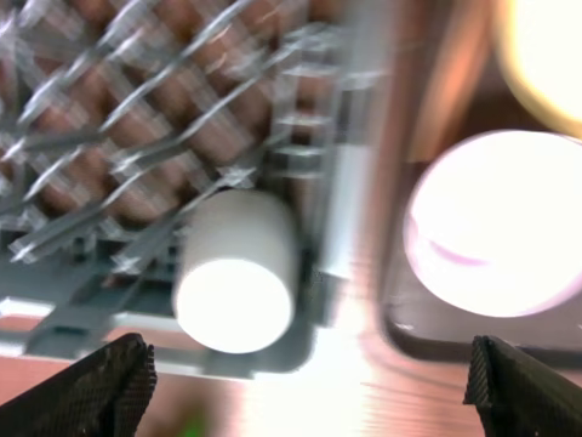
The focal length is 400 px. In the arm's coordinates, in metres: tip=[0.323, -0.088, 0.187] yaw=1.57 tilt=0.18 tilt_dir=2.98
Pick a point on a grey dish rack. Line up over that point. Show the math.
Grey dish rack: at (72, 271)
Going straight down, the gripper lands at: (296, 194)
Offset right in the picture ≈ -0.159 m
Offset up in the picture ≈ -0.055 m
Picture right, in the arm's axes = (cos(yaw), sin(yaw)) = (cos(1.57), sin(1.57)) = (0.001, 1.000)
Picture up, in the arm's axes = (-sin(yaw), cos(yaw)) = (-1.000, 0.001)
Move = offset right × picture right + offset up × picture up = -0.159 × (0.001, 1.000) + (-0.055) × (-1.000, 0.001) = (0.055, -0.159) m
Goal = tip + move = (0.323, -0.088) + (0.055, -0.159) = (0.378, -0.247) m
Distance to move = √(0.055² + (-0.159)²) = 0.168 m
Lined up before moving (within 0.02 m)? 0.168 ≥ 0.02, so no
